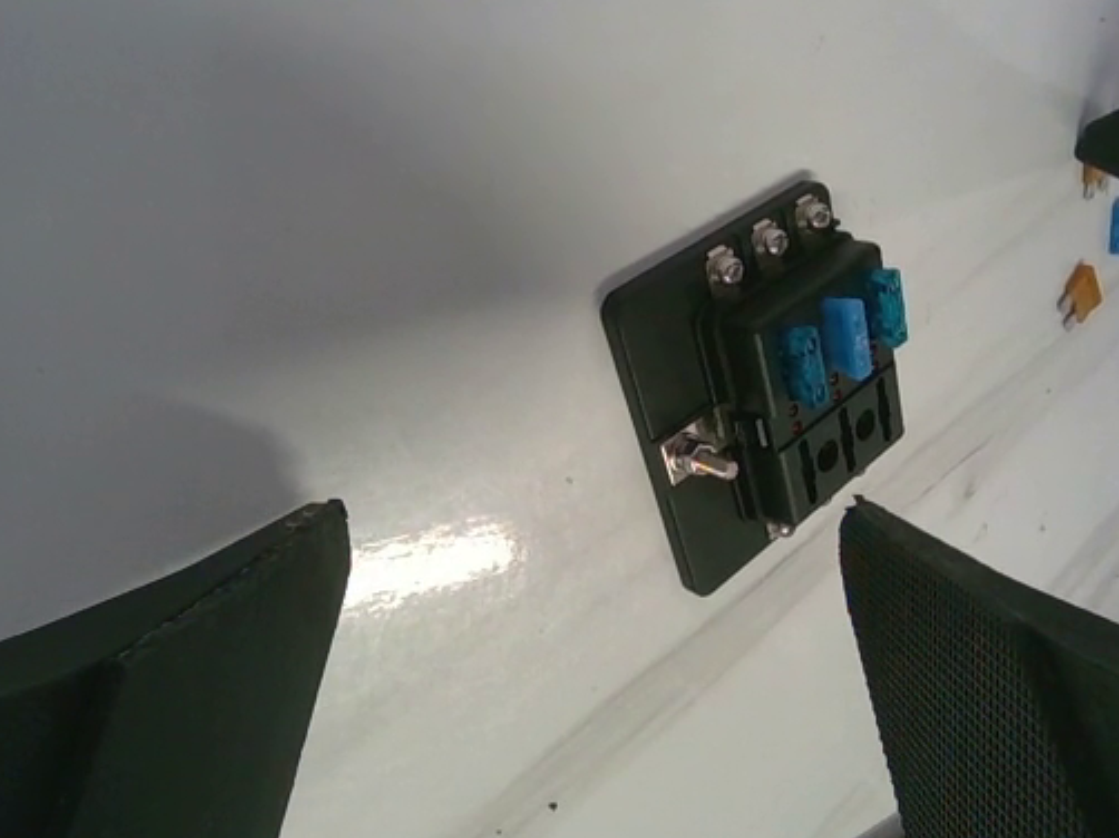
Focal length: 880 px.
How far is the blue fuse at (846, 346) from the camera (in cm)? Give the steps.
Physical size ~ 1.9 cm
Opposite edges: (841, 296), (850, 376)
Size in pixels = sqrt((850 - 841)**2 + (376 - 296)**2) = 81 px
Distance = focal length * physical size / size in pixels = 880 * 1.9 / 81 = 20.6 cm
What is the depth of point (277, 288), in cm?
14.3
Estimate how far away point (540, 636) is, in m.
0.199
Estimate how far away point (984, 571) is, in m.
0.109
